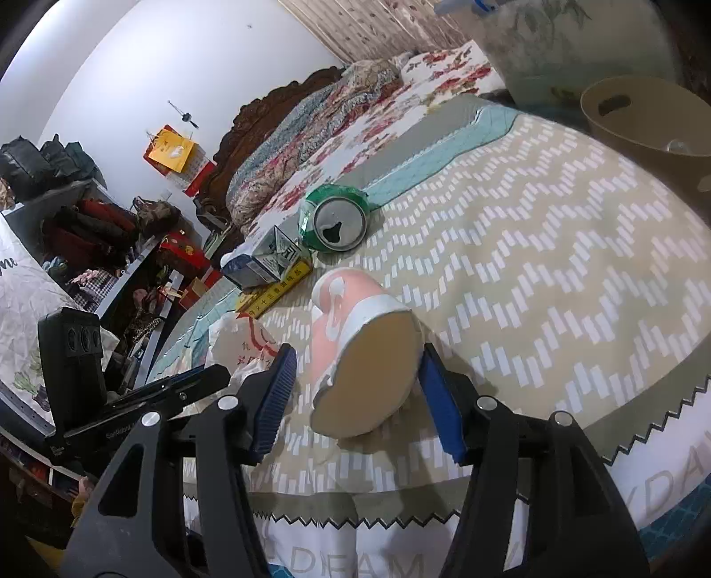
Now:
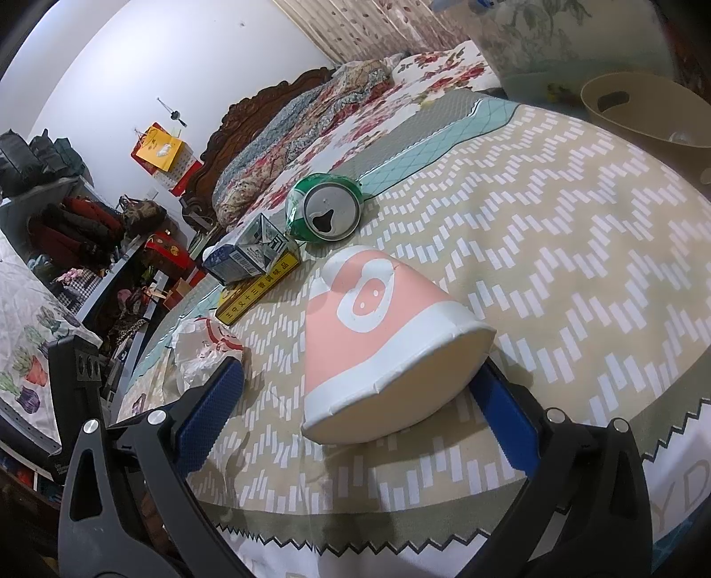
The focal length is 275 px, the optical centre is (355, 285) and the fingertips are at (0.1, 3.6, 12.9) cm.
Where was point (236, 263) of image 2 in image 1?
[253, 272]
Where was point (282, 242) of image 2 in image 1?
[295, 251]
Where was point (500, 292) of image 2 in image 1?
[484, 304]
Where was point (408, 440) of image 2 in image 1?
[399, 430]
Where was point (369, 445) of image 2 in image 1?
[368, 435]
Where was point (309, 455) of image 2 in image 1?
[317, 443]
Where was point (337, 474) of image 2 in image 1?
[339, 459]
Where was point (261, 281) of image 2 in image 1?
[276, 287]
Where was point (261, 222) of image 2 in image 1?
[275, 234]
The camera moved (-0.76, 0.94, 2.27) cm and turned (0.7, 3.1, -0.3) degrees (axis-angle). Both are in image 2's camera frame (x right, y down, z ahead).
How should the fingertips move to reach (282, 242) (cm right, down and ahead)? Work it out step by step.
Same point in image 1: (295, 251)
Lens distortion: small
With the camera's turn undone = (295, 251) rotated by (-0.7, -3.1, 0.3) degrees = (279, 254)
Parallax in y = 254 - 242 = 12 px
Pixels from centre = 254 - 285 = -31 px
Depth = (focal length * move down - pixels from centre * move ahead) / parallax = (275 * 0.94 - (-31) * 2.27) / 12 = (258.5 - (-70.37)) / 12 = 328.87 / 12 = 27.4 cm
Right of the camera ~ -7.5 cm
Down from the camera ~ -4.4 cm
Offset = (right, down, depth) - fingertips = (-7.5, -4.4, 27.4) - (0.1, 3.6, 12.9) = (-7.6, -8.0, 14.5) cm
If I closed now, would that point be between the fingertips? no
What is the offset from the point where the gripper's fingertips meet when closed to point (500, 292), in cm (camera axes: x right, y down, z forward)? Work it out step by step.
Same point in image 1: (484, 304)
Lens distortion: large, but it mostly cancels out here
With the camera's turn undone = (484, 304) rotated by (-0.7, -3.1, 0.3) degrees = (466, 308)
Parallax in x = 466 - 500 = -34 px
Pixels from centre = 466 - 355 = 111 px
Depth = (focal length * move right - pixels from centre * move ahead) / parallax = (275 * (-0.76) - 111 * 2.27) / (-34) = (-209 - 251.97) / (-34) = -460.97 / (-34) = 13.6 cm
Right of the camera ~ 7.9 cm
Down from the camera ~ 0.4 cm
Offset = (right, down, depth) - fingertips = (7.9, 0.4, 13.6) - (0.1, 3.6, 12.9) = (7.8, -3.2, 0.7) cm
If I closed now, would that point be between the fingertips? no
